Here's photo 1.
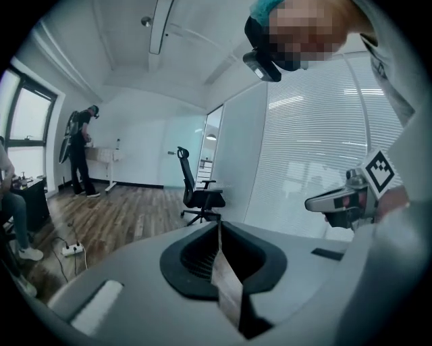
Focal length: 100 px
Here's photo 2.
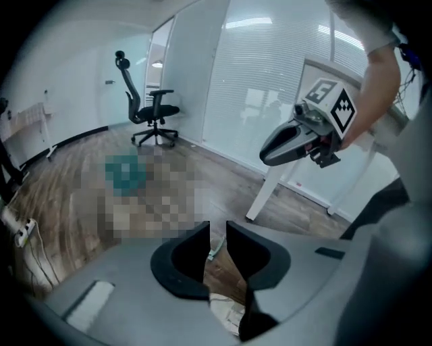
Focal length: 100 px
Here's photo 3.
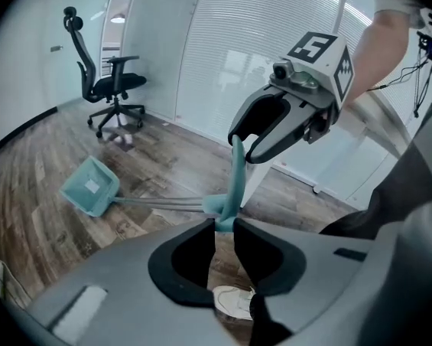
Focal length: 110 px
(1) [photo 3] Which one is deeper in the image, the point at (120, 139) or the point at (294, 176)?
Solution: point at (294, 176)
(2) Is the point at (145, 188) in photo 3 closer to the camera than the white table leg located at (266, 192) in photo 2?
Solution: nope
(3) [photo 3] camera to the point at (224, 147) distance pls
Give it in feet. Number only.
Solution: 3.6
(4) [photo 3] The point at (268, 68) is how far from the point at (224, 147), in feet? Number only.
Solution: 2.5
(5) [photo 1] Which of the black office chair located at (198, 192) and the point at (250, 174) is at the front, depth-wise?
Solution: point at (250, 174)
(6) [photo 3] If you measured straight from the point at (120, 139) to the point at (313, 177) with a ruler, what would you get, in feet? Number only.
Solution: 6.1
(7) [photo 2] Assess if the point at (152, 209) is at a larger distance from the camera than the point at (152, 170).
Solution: nope
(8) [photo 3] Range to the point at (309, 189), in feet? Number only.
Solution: 3.1
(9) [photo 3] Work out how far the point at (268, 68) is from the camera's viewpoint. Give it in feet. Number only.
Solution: 2.0
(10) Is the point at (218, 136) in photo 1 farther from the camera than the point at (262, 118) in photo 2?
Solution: yep
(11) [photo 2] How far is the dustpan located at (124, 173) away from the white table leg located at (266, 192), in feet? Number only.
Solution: 3.3
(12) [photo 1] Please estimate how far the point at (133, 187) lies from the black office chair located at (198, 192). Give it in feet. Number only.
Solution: 6.4
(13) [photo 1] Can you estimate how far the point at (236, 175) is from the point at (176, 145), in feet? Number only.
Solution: 6.4
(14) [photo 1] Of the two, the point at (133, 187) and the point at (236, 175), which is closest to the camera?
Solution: point at (236, 175)
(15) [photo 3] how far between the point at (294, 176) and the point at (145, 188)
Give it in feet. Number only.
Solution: 4.1
